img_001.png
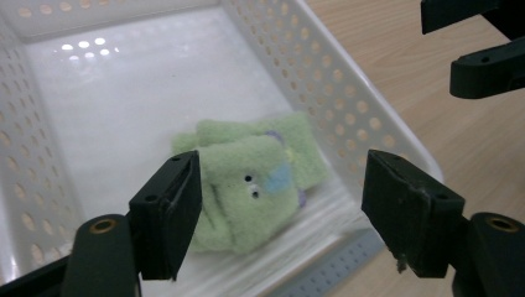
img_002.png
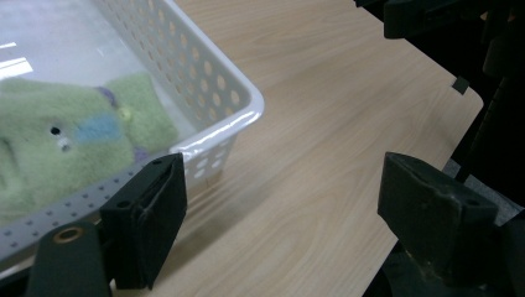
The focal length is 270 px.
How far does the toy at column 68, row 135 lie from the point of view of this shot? 14.5 cm
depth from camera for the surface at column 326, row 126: 28.2 cm
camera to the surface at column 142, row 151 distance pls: 17.8 cm
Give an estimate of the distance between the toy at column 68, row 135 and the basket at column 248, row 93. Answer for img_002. 10.1 cm
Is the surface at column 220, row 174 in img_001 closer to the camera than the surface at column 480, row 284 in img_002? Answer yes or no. No
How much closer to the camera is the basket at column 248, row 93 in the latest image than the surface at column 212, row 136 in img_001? 2.4 cm
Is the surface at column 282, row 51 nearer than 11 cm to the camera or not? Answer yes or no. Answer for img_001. No
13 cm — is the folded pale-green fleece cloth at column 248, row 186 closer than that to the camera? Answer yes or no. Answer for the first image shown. No
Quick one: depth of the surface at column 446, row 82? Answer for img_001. 33.1 cm
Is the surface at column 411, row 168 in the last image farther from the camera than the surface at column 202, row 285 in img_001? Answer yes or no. No
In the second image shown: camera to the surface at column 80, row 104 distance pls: 15.1 cm
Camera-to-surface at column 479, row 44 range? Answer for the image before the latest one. 38.4 cm
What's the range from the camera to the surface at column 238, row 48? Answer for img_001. 28.2 cm
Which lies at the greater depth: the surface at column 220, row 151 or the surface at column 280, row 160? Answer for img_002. The surface at column 280, row 160
